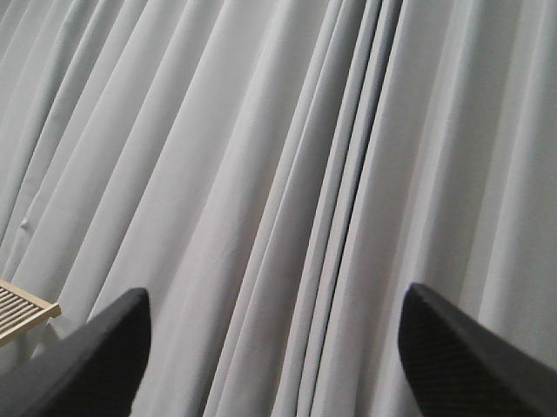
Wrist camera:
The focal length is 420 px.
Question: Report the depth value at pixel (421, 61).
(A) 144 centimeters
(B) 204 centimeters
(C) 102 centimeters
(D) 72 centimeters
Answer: D

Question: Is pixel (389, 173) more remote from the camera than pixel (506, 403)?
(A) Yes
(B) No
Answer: A

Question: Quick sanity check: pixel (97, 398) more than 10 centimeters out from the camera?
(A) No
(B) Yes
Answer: A

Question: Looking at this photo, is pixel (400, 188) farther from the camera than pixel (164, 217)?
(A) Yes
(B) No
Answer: B

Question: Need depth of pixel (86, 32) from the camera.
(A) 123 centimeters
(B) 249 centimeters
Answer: A

